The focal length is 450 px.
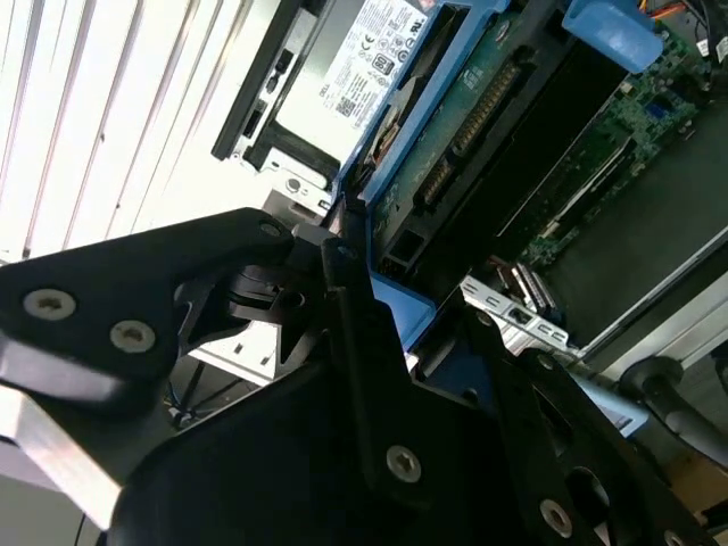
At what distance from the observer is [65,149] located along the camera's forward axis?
474 millimetres

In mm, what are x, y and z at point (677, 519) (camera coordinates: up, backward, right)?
(-46, -83, 59)

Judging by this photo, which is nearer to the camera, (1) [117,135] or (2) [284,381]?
(2) [284,381]

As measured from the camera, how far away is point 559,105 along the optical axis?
0.352 ft

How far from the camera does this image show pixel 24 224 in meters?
0.522

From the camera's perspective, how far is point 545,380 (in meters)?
0.113

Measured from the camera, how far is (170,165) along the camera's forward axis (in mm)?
481

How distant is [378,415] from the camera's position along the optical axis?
7.0 centimetres

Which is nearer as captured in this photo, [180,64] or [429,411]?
[429,411]

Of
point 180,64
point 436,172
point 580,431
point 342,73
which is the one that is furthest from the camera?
point 180,64

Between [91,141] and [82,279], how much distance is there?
0.483 m

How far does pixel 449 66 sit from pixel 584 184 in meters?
0.303

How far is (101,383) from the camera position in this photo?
0.202ft

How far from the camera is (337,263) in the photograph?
0.356ft

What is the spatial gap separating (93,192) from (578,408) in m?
0.540

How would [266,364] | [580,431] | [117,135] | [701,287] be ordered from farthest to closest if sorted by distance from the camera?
[266,364]
[117,135]
[701,287]
[580,431]

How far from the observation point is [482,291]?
345 millimetres

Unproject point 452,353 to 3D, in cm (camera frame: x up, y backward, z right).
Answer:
(-2.2, -11.9, 2.4)

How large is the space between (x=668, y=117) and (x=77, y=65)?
0.566 metres

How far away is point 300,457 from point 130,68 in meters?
0.478

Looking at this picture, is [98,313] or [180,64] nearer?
[98,313]

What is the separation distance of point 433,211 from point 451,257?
0.014 meters

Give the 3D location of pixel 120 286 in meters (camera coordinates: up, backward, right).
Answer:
(-0.003, -0.075, -0.040)
